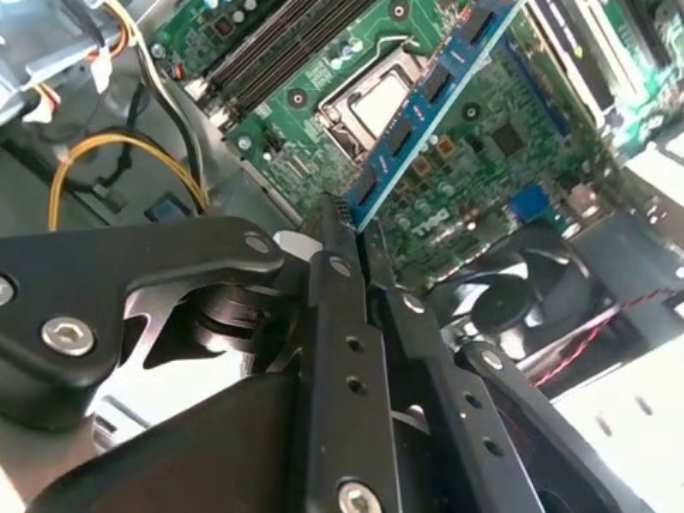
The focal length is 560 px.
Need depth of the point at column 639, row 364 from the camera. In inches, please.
About 9.7 inches.
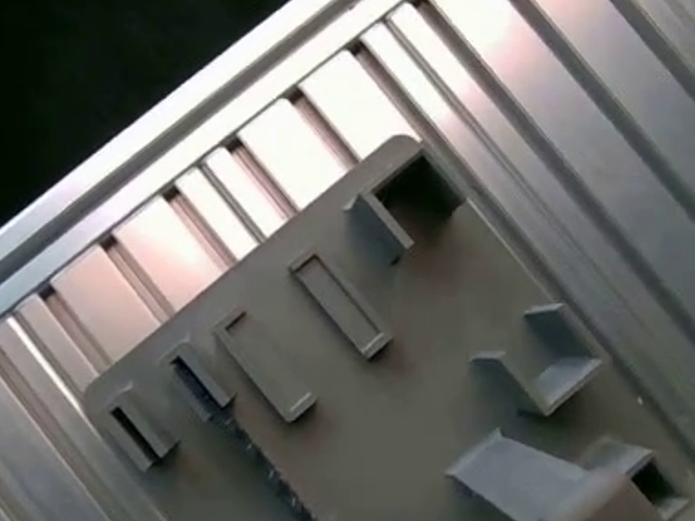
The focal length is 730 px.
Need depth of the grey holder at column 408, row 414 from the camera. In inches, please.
About 13.8 inches.
